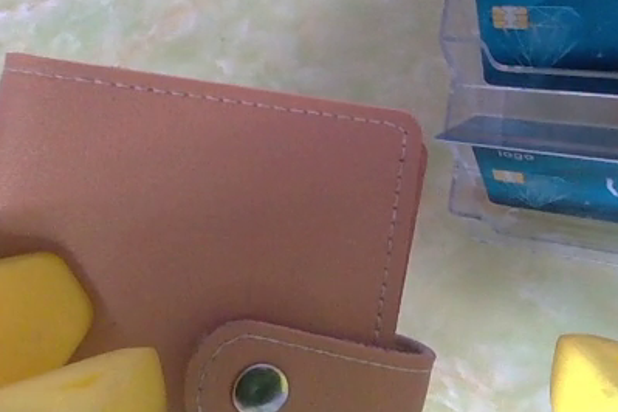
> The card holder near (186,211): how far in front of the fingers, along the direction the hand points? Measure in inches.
about 0.8 in
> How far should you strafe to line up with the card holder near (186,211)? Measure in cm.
left 3.0 cm
